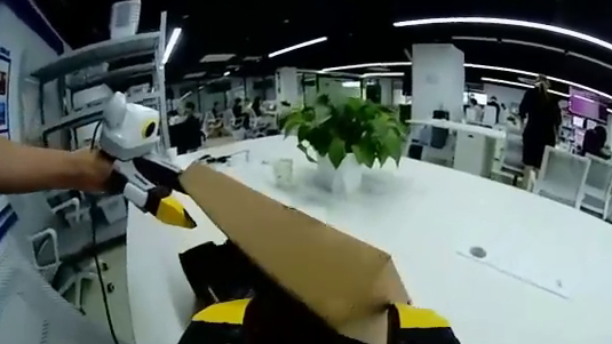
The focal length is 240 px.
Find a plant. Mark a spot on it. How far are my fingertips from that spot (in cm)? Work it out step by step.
Where the fingertips would meet: at (338, 289), depth ~ 12.8 cm
Plant: at (359, 126), depth ~ 63.4 cm
Forward = object depth - fingertip depth = 63.4 - 12.8 = 50.6 cm
Right of the fingertips ~ 10.1 cm
Down from the fingertips ~ -23.0 cm
Distance = sqrt(forward**2 + right**2 + down**2) = sqrt(50.6**2 + 10.1**2 + (-23.0)**2) = 56.5 cm
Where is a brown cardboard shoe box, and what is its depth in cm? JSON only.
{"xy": [347, 280], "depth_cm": 10.7}
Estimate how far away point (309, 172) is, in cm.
95.8
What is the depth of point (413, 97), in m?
5.010
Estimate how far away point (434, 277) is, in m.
0.373
